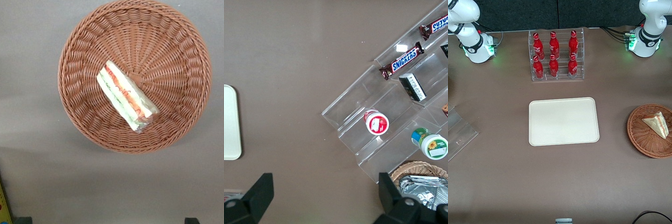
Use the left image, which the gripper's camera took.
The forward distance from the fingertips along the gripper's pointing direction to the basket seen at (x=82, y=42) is 35.6 cm.
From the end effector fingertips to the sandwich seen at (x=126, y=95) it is 32.9 cm.
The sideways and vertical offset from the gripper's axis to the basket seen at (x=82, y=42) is 7.5 cm left and 17.9 cm up.
